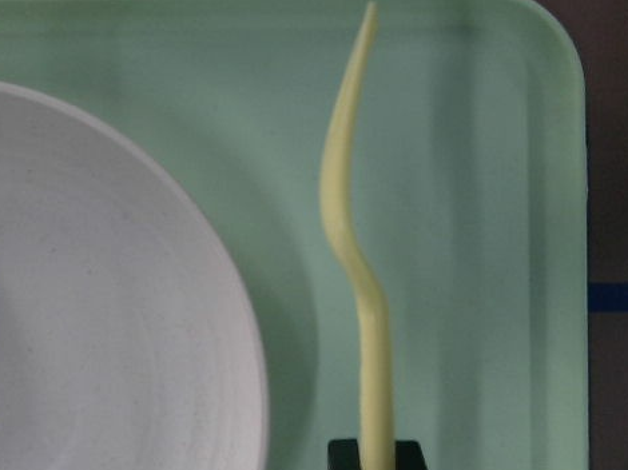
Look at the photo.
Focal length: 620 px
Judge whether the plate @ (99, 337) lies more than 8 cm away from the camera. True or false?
True.

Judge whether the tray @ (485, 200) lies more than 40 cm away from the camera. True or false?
False.

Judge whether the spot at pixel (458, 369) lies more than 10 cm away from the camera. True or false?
True.

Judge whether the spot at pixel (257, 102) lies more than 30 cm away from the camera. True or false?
False.

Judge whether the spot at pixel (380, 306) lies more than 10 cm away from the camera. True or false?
True.

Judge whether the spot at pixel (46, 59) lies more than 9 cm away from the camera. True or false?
True.

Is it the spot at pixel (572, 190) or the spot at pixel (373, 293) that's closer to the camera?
Going with the spot at pixel (373, 293).

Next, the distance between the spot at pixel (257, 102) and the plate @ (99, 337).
9.2 cm or so.

